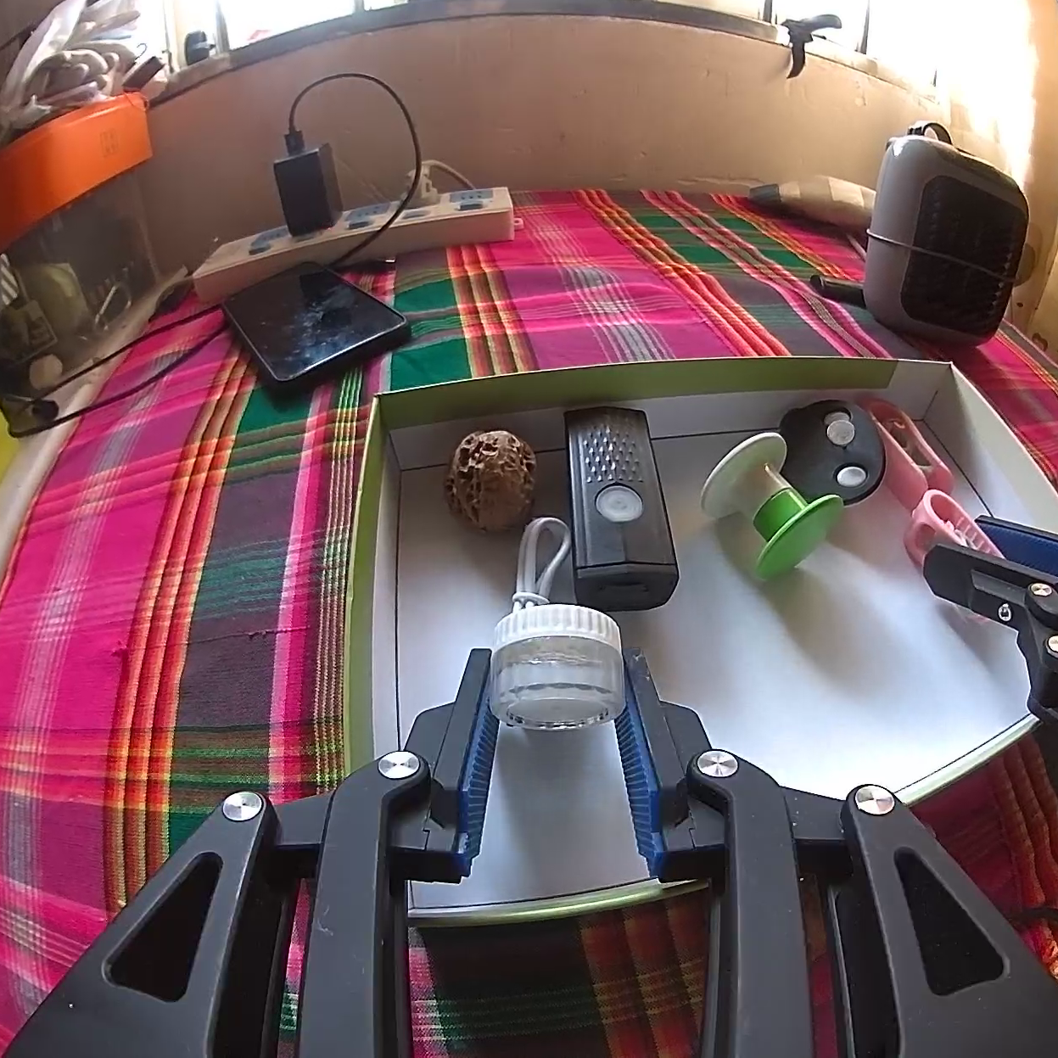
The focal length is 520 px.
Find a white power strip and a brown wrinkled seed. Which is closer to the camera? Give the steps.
White power strip: at (360, 236), depth ~ 30.9 cm
Brown wrinkled seed: at (489, 482), depth ~ 14.5 cm
Depths: 14.5 < 30.9
Closer to the camera: brown wrinkled seed
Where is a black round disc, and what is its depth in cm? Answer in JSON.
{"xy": [835, 456], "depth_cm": 16.3}
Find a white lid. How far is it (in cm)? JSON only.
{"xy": [554, 625], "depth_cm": 9.9}
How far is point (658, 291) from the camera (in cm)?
27.2
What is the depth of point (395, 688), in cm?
13.0
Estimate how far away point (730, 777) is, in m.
0.074
